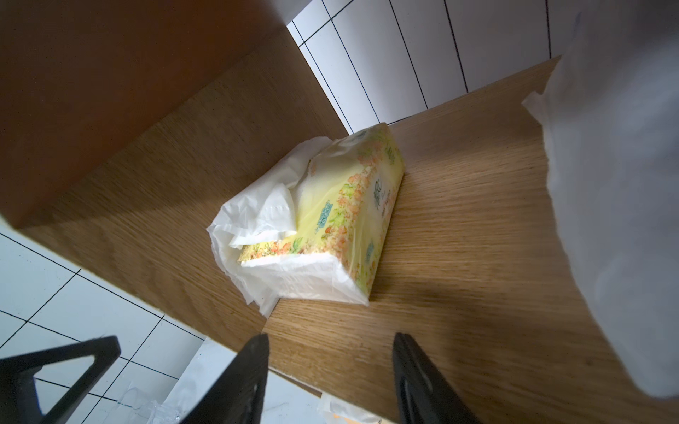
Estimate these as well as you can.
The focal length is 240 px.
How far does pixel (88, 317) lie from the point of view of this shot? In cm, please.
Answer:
44.2 cm
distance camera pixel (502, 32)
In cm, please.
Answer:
26.5 cm
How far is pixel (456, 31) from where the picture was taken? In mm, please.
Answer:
282 mm
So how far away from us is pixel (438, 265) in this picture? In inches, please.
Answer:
5.4 in
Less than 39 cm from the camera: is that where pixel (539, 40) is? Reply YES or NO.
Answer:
YES
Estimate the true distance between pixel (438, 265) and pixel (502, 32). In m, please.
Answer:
0.282 m
